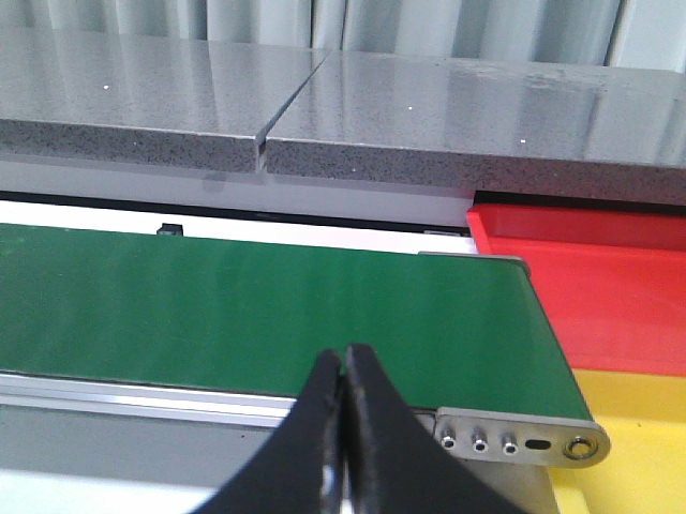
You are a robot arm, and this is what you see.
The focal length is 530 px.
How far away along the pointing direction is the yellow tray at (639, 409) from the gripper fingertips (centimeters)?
18.5 centimeters
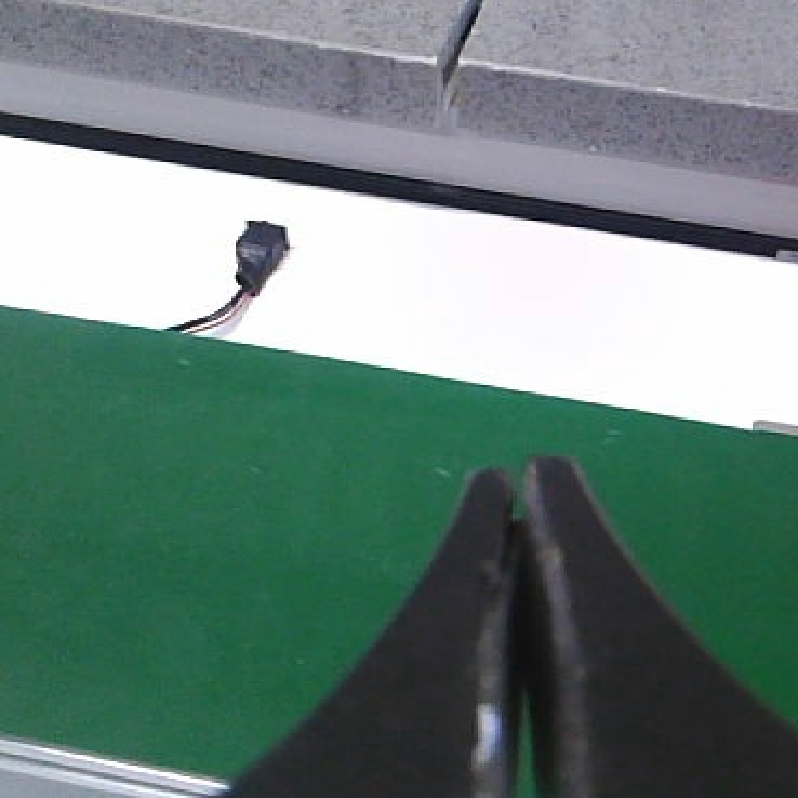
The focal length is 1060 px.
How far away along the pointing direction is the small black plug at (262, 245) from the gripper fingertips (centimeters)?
38.6 centimeters
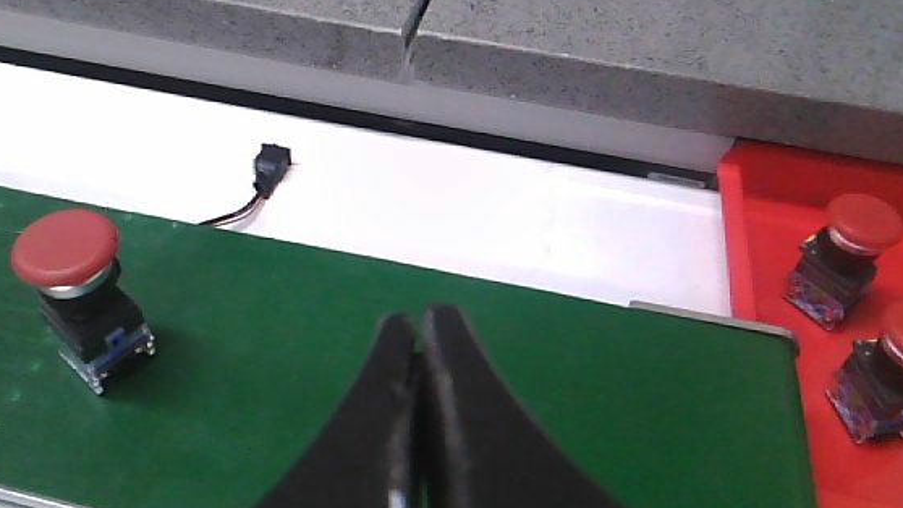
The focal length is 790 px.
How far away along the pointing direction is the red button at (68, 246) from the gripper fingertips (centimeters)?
16.9 centimeters
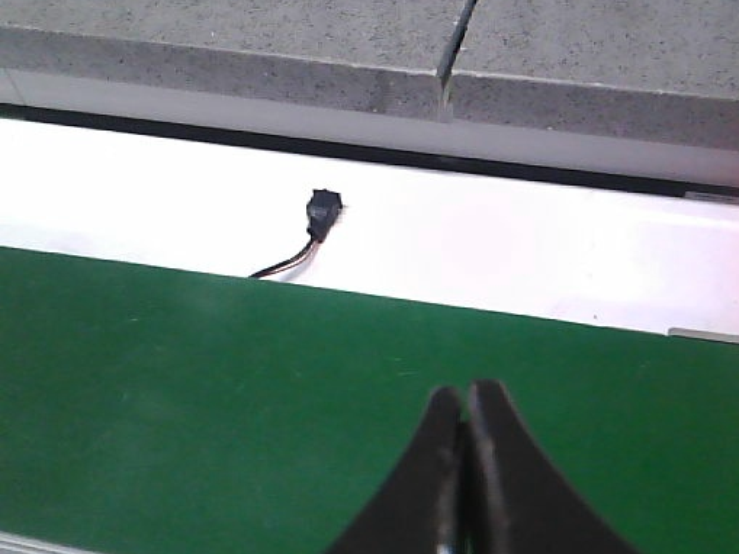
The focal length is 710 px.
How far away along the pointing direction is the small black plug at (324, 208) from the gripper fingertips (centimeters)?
38.4 centimeters
